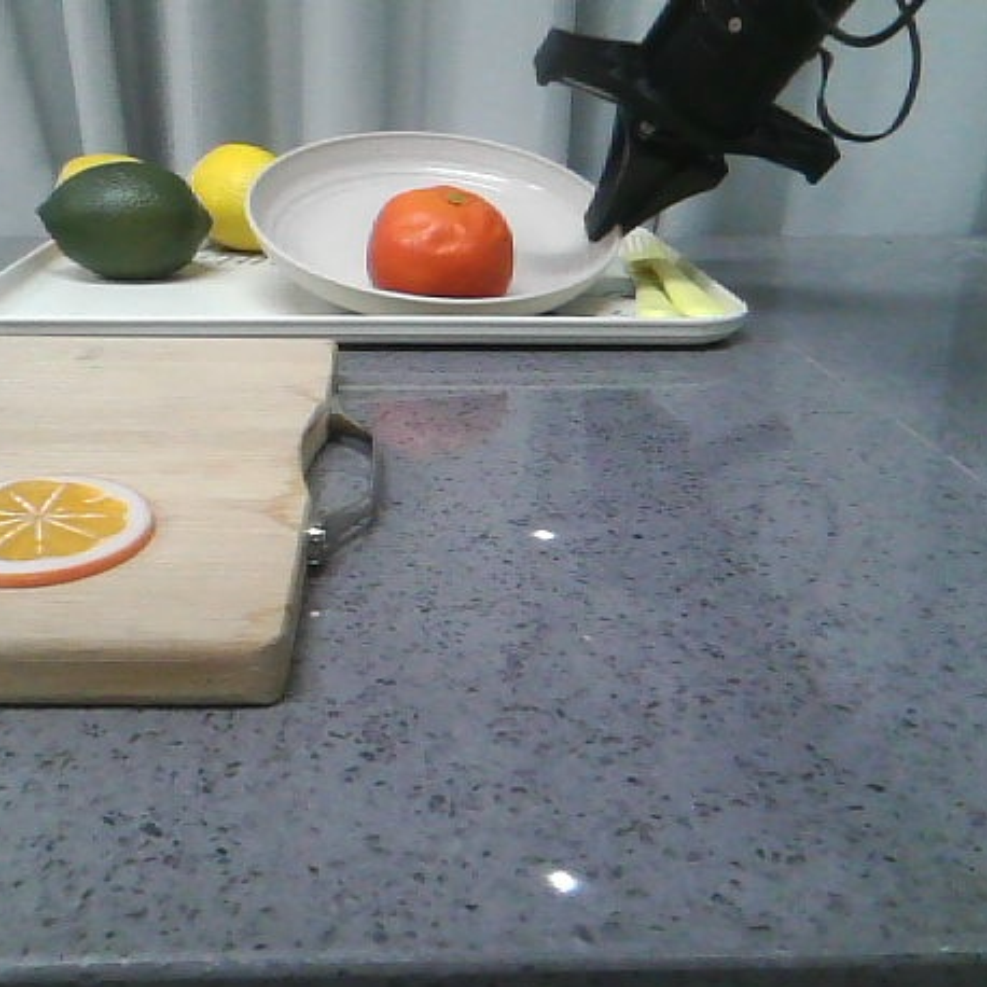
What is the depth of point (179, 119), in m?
0.74
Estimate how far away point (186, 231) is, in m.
0.59
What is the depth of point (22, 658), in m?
0.23
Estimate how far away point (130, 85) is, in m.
0.83
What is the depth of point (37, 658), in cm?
22.7
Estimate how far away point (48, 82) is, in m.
0.78
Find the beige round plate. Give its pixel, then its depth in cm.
(315, 210), 59.3 cm
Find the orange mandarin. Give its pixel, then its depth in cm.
(423, 240), 47.8 cm
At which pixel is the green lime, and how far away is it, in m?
(106, 220), 0.573 m
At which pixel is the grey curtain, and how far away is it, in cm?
(979, 151), 74.8 cm
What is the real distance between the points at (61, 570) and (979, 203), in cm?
76.2
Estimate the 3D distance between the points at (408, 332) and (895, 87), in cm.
50.2
